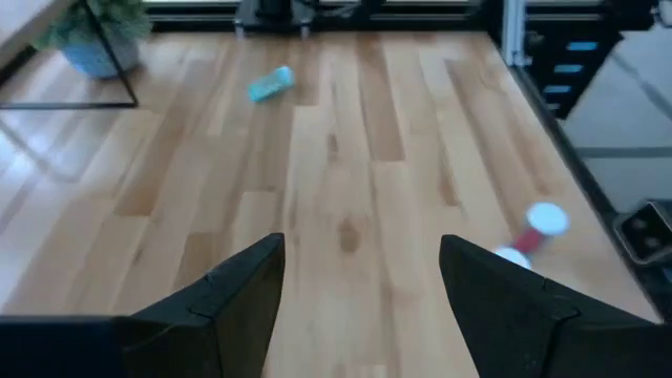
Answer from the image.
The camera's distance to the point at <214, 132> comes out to 41.5 centimeters.
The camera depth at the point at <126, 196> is 35.1 centimeters.
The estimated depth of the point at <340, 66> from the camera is 50.8 centimeters.
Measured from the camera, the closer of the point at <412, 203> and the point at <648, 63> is the point at <412, 203>.
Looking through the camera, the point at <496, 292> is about 7.7 centimeters away.
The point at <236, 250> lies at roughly 31.4 centimeters from the camera.
